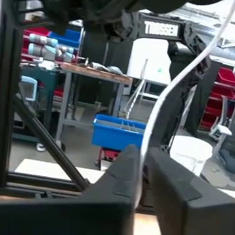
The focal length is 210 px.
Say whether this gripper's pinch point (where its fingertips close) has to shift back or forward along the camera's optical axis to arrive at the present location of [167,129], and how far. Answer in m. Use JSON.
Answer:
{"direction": "forward", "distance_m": 0.392}

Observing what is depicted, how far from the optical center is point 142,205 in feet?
1.713

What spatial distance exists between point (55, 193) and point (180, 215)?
0.489m

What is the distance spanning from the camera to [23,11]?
393 millimetres

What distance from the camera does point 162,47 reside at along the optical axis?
443.8 centimetres

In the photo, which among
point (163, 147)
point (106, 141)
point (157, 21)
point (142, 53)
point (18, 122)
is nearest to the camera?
point (157, 21)

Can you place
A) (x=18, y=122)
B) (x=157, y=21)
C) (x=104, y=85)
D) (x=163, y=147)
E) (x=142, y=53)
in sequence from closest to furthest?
(x=157, y=21) → (x=163, y=147) → (x=18, y=122) → (x=104, y=85) → (x=142, y=53)

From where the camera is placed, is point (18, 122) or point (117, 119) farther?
point (18, 122)

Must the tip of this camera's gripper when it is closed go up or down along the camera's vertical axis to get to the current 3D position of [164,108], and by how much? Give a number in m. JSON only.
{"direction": "up", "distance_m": 0.040}

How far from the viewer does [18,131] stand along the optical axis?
235.0 cm

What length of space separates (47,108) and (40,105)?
29.6 centimetres

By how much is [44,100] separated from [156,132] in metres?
1.989

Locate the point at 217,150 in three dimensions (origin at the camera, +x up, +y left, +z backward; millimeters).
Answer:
(-322, -980, -2032)

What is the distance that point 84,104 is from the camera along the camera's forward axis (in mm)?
3219

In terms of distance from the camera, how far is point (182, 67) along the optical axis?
1.597ft

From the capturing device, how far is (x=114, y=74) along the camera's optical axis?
221.7 centimetres

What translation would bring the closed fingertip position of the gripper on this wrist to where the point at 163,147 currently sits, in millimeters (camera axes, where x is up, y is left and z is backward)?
(-52, -96, -392)

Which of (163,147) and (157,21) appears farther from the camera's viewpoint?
(163,147)

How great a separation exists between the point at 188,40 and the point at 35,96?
200.5 centimetres

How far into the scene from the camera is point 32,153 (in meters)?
2.202

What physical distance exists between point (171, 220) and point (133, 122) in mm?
2104

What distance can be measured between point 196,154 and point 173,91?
3.930 feet

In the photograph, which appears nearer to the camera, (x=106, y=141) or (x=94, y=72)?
(x=106, y=141)

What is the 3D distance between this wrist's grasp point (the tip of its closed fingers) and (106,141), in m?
1.824

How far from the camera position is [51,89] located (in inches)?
85.51

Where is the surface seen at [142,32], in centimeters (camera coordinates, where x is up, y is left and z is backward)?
(14.7, -4.3, -36.3)

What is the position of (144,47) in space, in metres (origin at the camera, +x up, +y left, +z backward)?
(1.467, -0.568, -4.408)
